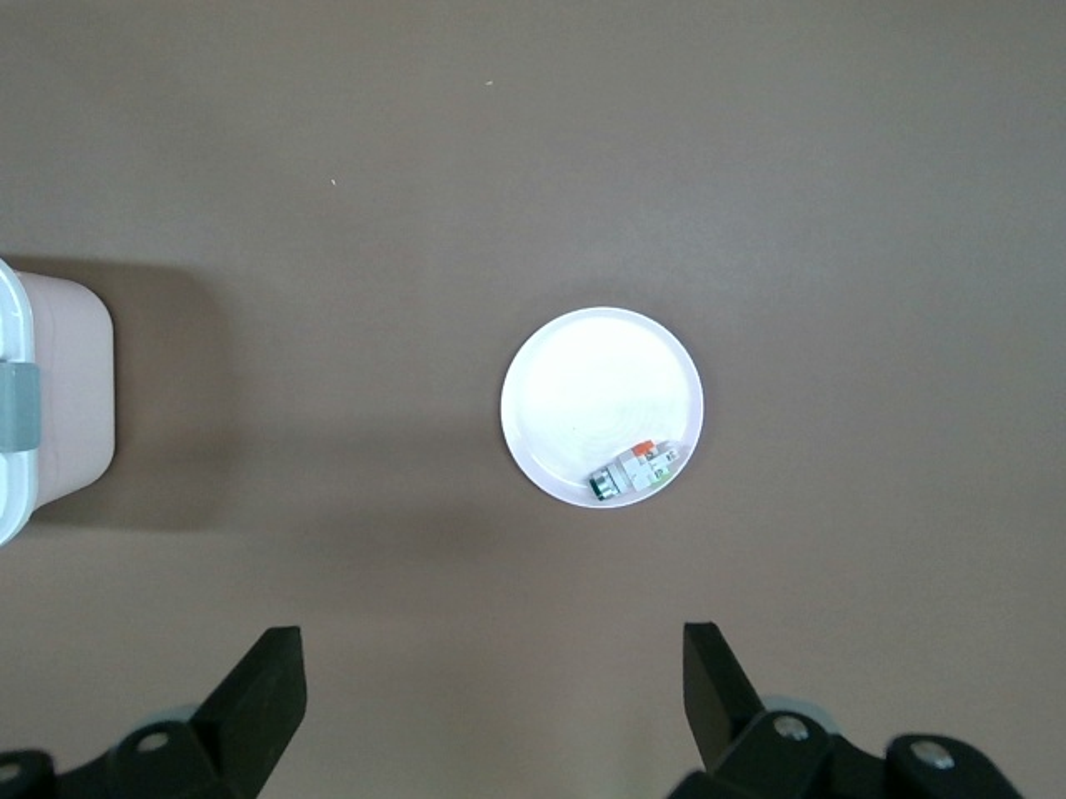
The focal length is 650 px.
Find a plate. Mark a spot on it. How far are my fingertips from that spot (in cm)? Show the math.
Where the fingertips would meet: pixel (494, 636), depth ~ 16.4 cm
Plate: pixel (602, 382), depth ~ 59.7 cm
Forward = object depth - fingertip depth = 59.7 - 16.4 = 43.3 cm
Right of the fingertips ~ 7.1 cm
Down from the fingertips ~ -7.8 cm
Distance = sqrt(forward**2 + right**2 + down**2) = sqrt(43.3**2 + 7.1**2 + (-7.8)**2) = 44.6 cm
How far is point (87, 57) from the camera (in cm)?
58.3
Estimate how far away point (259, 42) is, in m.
0.58
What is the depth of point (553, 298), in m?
0.59
